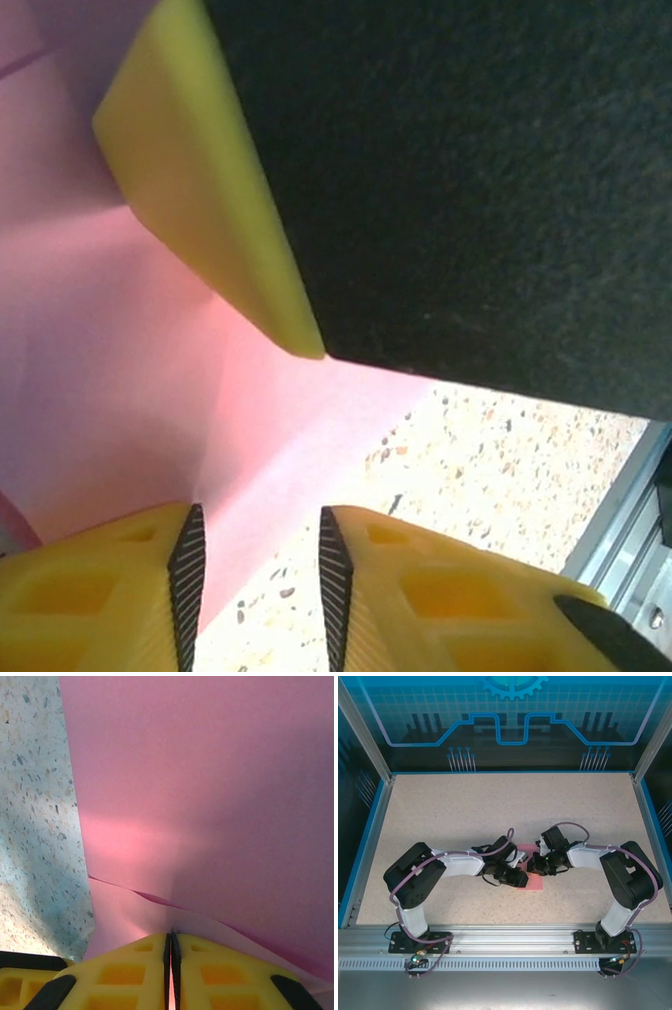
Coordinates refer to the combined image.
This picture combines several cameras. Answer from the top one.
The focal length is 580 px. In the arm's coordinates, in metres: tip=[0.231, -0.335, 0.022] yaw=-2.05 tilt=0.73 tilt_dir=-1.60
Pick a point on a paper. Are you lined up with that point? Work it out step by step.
Paper: at (3, 262)
Where the gripper would land if it went straight down: (219, 504)
Gap right in the image ~ -0.033 m
Gap up in the image ~ 0.045 m
Image right, in the arm's axes = (cos(yaw), sin(yaw)) = (cos(-2.05), sin(-2.05)) = (-0.461, -0.887)
Image up, in the arm's axes = (-sin(yaw), cos(yaw)) = (0.887, -0.461)
Move = gap right * image right + gap up * image up = -0.033 * (-0.461, -0.887) + 0.045 * (0.887, -0.461) = (0.055, 0.009) m
Goal = tip + move = (0.231, -0.335) + (0.055, 0.009) = (0.286, -0.326) m
Length of the move = sqrt(0.055**2 + 0.009**2) = 0.056 m
Lined up (within 0.02 m)? 0.056 >= 0.02, so no
